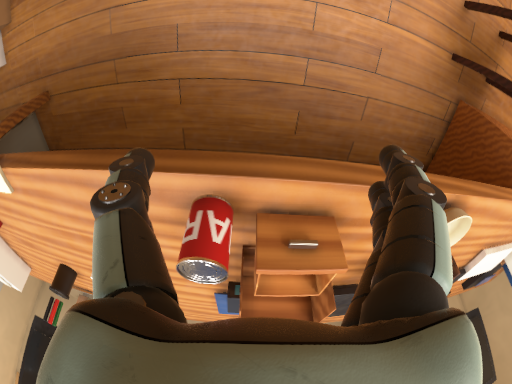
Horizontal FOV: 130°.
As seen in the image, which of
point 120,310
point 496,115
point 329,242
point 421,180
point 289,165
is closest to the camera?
point 120,310

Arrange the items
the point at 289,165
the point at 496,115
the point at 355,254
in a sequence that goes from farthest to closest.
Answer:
the point at 496,115, the point at 355,254, the point at 289,165

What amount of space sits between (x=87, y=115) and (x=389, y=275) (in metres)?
1.429

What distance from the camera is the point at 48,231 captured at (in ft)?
1.397

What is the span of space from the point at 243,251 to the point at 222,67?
2.660ft

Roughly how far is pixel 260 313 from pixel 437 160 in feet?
4.568

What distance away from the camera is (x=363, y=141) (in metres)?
1.113

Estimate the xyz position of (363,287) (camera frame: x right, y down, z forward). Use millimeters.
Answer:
(44, 39, 80)

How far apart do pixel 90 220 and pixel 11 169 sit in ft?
0.778

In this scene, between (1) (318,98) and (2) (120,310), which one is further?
(1) (318,98)

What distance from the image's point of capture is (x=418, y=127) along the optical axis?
102.3 centimetres

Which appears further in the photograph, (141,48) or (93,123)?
(93,123)

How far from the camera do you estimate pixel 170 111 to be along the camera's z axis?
39.70 inches

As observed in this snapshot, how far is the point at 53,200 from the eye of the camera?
0.341 metres

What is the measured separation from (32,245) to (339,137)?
1.447m

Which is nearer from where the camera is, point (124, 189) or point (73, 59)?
point (124, 189)

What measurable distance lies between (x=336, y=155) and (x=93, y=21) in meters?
1.444

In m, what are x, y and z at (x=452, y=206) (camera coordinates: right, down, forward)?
(0.411, 0.030, 0.346)

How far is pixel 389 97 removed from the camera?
92.8cm

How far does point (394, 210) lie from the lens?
0.080 metres

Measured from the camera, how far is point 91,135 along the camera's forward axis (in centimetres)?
106.8

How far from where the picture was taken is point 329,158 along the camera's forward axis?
1197 mm

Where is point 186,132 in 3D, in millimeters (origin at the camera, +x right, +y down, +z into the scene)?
(-356, -304, 1092)
